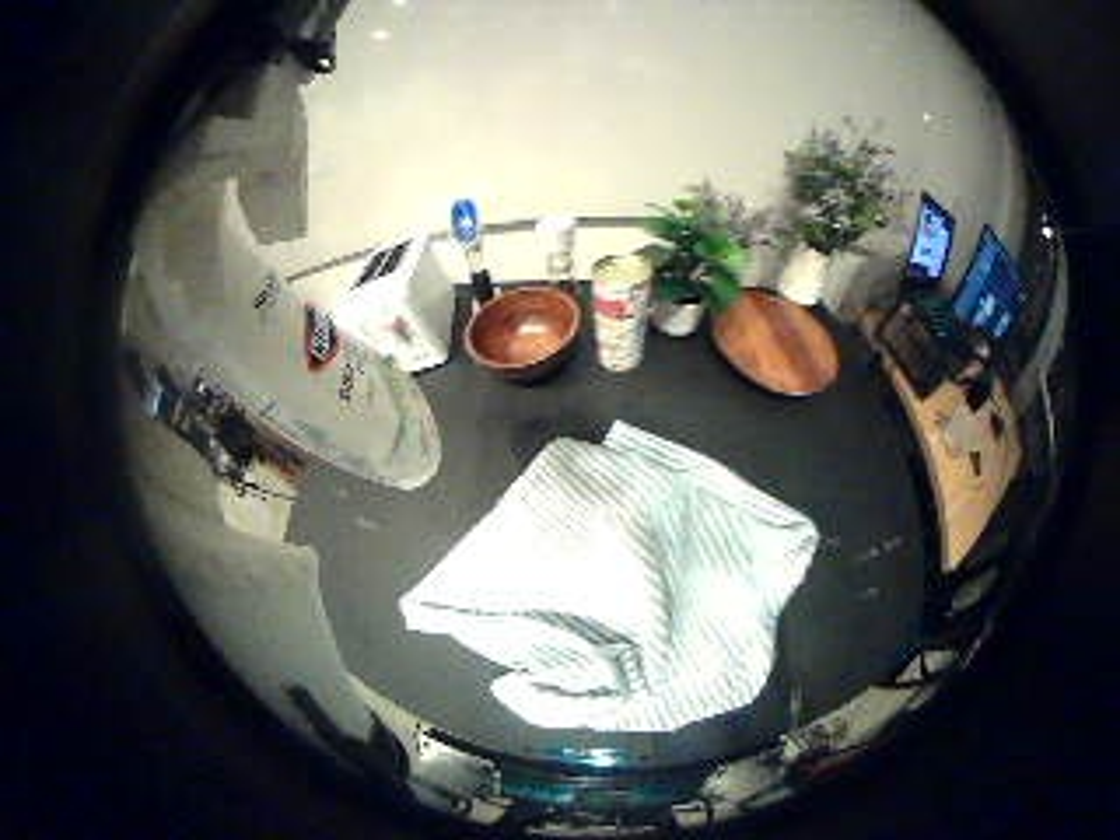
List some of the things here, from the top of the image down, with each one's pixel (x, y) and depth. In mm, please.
1. blue brush: [463, 211], 358 mm
2. white bottle: [554, 232], 393 mm
3. green potted plant: [698, 257], 371 mm
4. cylindrical can: [621, 285], 315 mm
5. white box: [400, 302], 352 mm
6. brown wooden bowl: [526, 334], 491 mm
7. wooden desk: [768, 337], 429 mm

